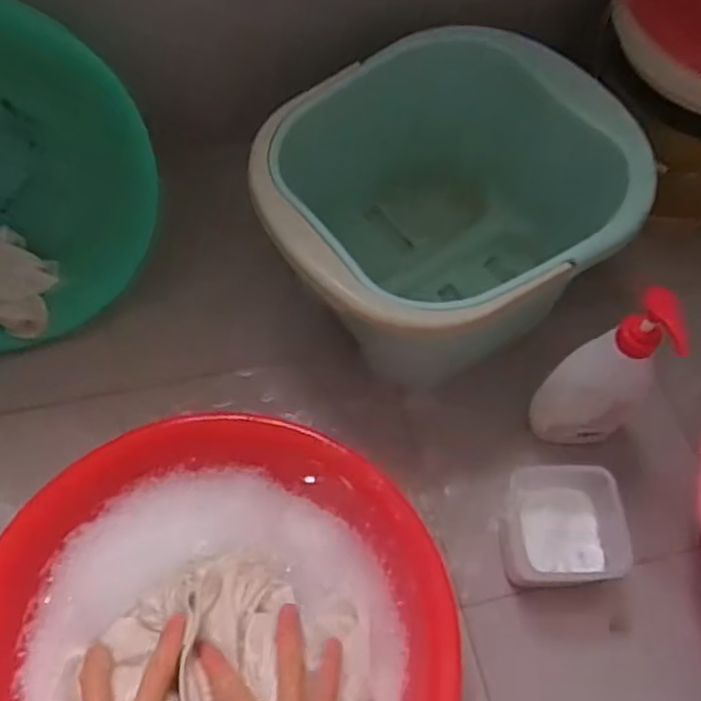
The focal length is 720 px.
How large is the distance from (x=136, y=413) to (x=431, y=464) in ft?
1.095

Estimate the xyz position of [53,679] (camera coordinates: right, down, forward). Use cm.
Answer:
(-23.8, 26.4, 57.5)

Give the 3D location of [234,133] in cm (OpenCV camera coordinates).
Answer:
(-14.0, -26.1, 86.2)

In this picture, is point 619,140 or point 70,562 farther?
point 619,140

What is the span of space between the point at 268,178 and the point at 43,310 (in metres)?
0.317

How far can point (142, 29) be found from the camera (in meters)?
0.766

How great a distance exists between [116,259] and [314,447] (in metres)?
0.330

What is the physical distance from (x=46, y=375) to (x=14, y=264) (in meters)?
0.128

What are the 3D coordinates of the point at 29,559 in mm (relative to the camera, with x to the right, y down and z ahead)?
(-264, 172, 590)

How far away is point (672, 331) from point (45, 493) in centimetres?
52.6

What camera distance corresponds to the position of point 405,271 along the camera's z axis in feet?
2.810

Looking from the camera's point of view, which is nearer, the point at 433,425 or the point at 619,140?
the point at 619,140

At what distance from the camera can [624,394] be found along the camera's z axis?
2.178 feet

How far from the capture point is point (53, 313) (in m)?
0.790

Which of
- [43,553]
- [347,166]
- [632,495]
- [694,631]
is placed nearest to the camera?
[43,553]

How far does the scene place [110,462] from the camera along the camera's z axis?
62.4 centimetres

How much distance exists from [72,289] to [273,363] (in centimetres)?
23.7

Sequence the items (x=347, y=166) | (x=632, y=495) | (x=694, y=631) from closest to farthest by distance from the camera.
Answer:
(x=694, y=631) < (x=632, y=495) < (x=347, y=166)

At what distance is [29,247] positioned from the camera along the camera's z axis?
821 millimetres

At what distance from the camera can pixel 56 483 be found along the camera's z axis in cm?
60.4

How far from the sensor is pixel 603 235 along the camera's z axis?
653 mm

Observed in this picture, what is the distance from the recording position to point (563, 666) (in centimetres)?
66.8

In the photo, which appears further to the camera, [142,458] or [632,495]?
[632,495]
